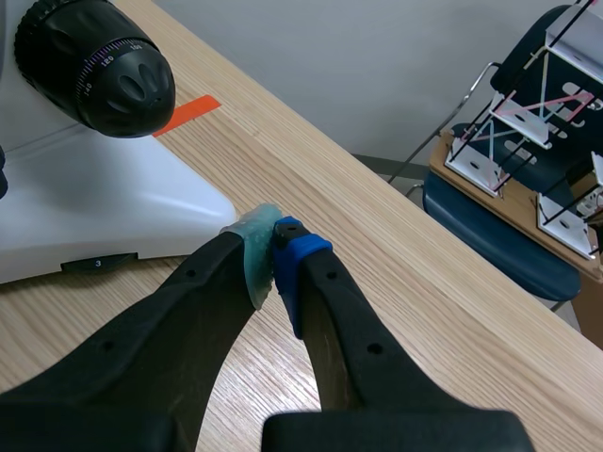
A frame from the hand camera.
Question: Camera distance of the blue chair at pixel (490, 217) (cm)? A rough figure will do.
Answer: 95

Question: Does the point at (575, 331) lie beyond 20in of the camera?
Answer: no

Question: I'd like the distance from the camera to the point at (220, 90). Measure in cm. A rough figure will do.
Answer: 39

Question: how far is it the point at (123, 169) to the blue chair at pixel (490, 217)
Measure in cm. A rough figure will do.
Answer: 93

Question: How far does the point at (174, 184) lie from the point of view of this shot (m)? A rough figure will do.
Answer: 0.24

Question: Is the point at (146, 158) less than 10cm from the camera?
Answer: no

